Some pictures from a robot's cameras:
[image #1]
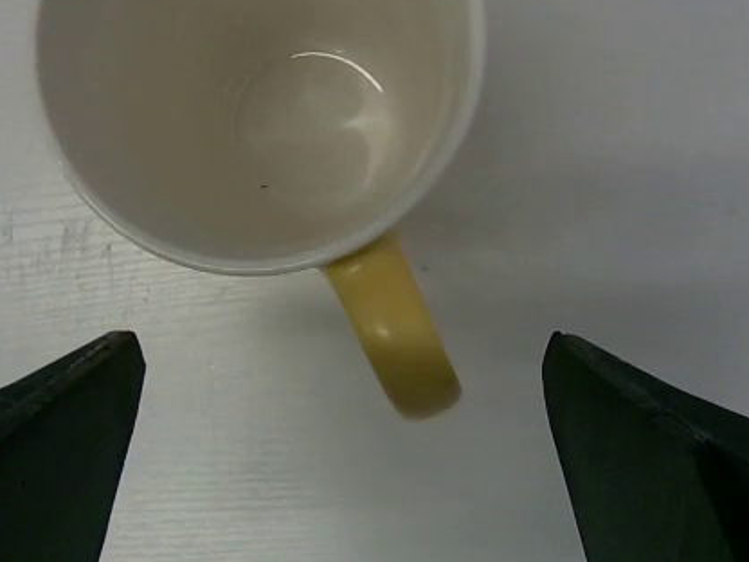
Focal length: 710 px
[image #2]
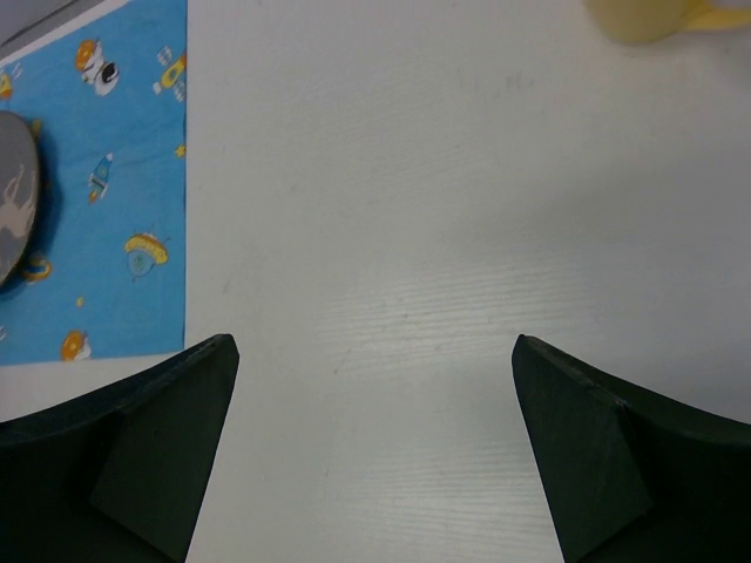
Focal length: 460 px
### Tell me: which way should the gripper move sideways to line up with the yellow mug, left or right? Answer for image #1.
left

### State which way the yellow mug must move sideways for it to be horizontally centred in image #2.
left

